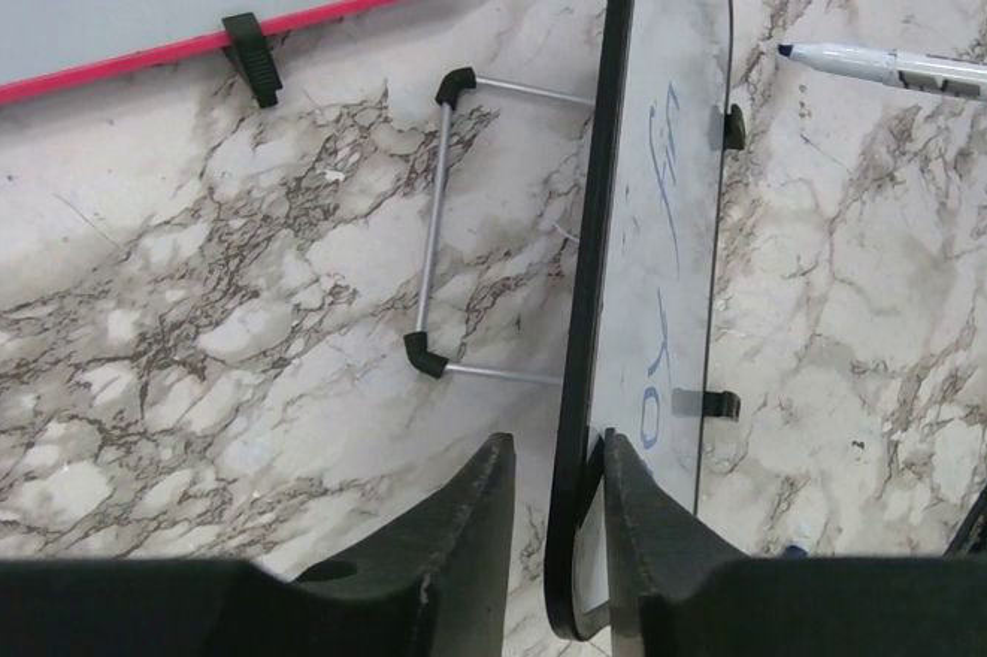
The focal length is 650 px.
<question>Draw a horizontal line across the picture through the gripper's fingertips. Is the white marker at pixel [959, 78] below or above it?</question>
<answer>In the picture, the white marker at pixel [959, 78] is above the gripper's fingertips.</answer>
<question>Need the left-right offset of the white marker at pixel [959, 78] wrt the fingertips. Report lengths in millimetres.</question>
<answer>From here, 114 millimetres to the right.</answer>
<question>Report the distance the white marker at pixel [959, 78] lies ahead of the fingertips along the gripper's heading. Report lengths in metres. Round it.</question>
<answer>0.10 metres or so.</answer>
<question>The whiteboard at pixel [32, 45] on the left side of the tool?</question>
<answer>yes</answer>
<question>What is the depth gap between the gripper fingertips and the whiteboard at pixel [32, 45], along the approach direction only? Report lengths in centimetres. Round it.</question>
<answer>About 17 centimetres.</answer>
